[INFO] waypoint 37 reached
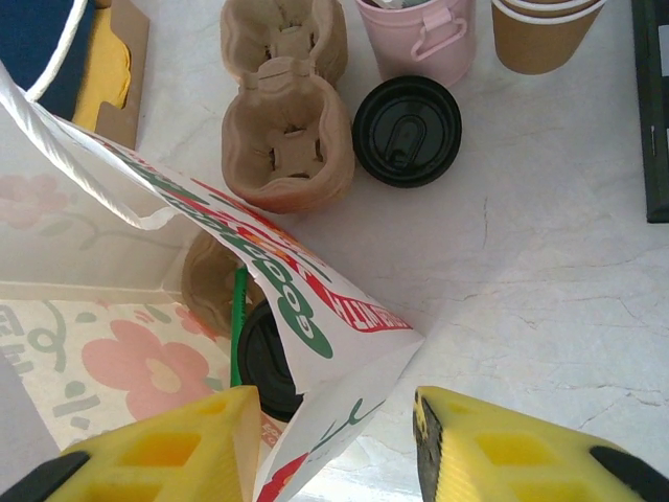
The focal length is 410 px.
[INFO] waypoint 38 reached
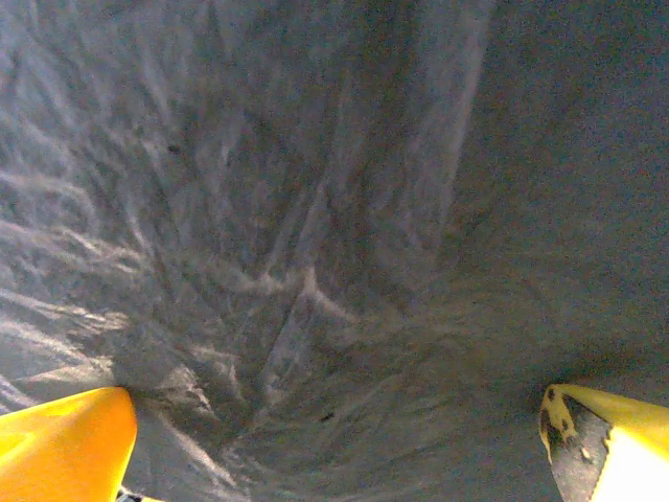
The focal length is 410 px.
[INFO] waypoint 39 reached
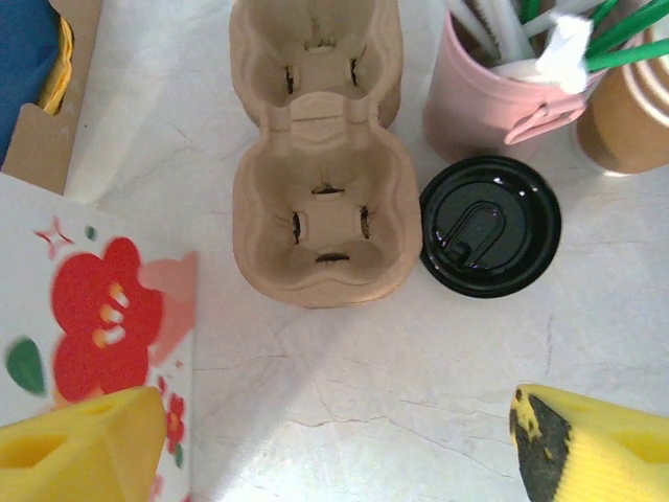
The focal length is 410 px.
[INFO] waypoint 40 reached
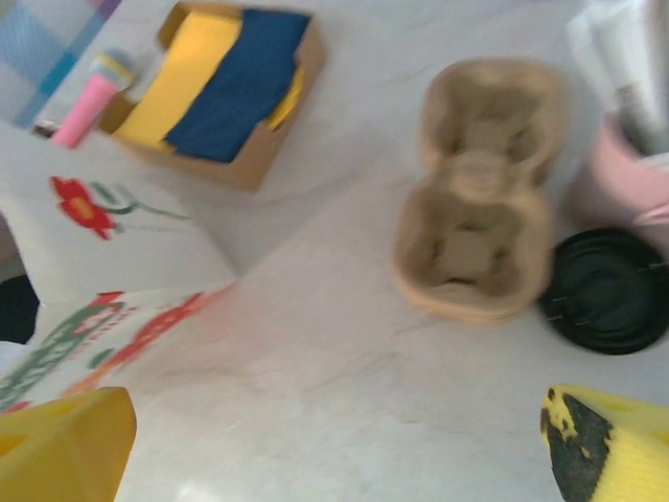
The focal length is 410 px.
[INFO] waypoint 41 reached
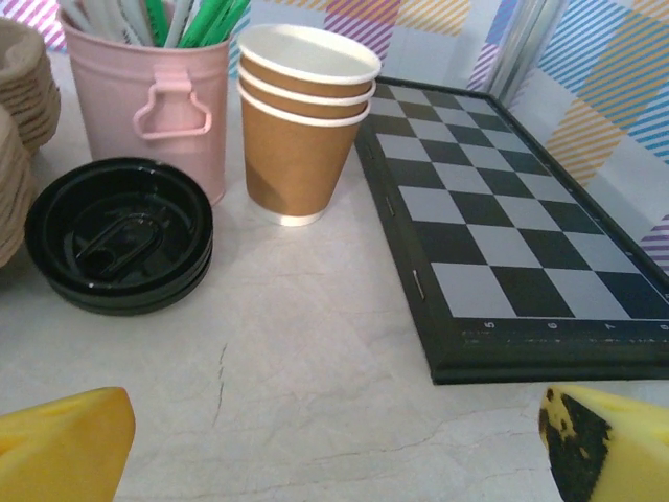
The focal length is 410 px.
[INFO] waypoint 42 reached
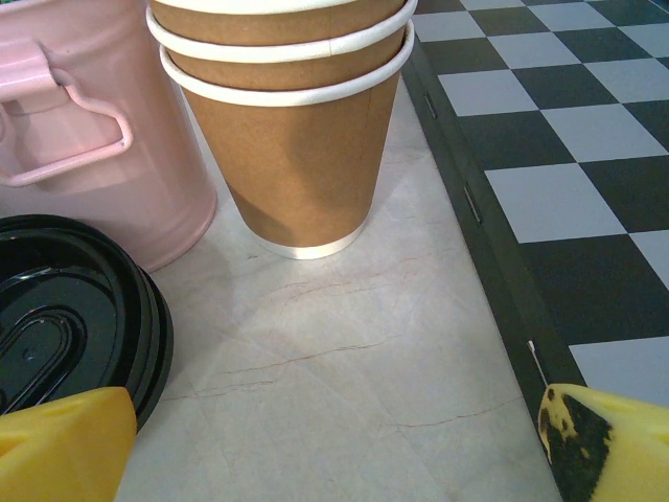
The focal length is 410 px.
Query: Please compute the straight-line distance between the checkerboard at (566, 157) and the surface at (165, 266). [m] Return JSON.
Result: {"result_m": 0.188}
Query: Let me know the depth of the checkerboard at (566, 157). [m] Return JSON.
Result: {"result_m": 0.175}
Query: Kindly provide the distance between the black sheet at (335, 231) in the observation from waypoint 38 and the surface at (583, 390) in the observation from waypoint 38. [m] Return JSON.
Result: {"result_m": 0.061}
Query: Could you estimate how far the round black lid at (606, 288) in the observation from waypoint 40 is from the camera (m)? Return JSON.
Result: {"result_m": 0.305}
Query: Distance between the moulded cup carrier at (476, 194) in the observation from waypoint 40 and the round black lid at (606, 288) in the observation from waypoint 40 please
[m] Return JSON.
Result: {"result_m": 0.121}
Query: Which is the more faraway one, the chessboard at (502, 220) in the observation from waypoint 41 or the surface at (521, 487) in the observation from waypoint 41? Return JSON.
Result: {"result": "chessboard at (502, 220) in the observation from waypoint 41"}
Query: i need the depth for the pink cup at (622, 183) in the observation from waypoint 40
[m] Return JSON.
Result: {"result_m": 0.272}
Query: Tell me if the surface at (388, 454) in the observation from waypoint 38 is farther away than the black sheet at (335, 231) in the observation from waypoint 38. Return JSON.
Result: {"result": true}
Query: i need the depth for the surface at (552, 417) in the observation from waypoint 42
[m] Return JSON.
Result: {"result_m": 0.089}
